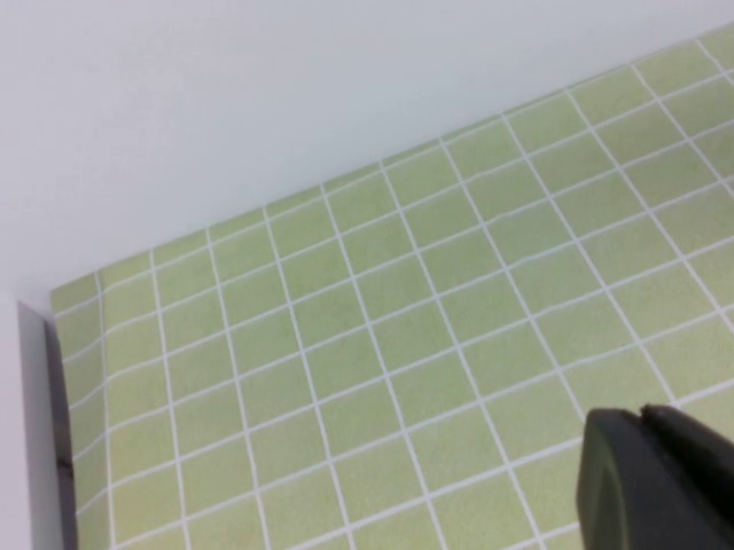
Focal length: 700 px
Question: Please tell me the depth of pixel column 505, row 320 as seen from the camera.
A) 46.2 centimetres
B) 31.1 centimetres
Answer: A) 46.2 centimetres

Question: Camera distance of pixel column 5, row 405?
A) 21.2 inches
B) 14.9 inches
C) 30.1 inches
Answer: A) 21.2 inches

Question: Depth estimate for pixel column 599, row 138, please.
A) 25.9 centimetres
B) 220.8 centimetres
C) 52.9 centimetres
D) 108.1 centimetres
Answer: C) 52.9 centimetres

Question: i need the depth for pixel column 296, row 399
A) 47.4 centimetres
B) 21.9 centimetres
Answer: A) 47.4 centimetres

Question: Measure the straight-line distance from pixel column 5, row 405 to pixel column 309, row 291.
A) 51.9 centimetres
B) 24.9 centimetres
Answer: B) 24.9 centimetres

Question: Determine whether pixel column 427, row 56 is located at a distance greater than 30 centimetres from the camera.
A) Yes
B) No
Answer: A) Yes

